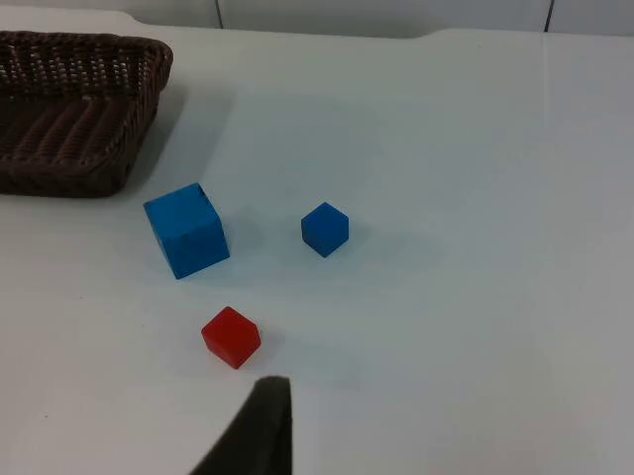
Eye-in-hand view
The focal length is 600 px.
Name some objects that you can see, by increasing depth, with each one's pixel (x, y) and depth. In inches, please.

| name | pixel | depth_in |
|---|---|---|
| red cube | [230, 335] | 17.0 |
| blue cube | [186, 226] | 18.6 |
| blue cube | [326, 228] | 19.4 |
| brown wicker basket | [76, 111] | 25.3 |

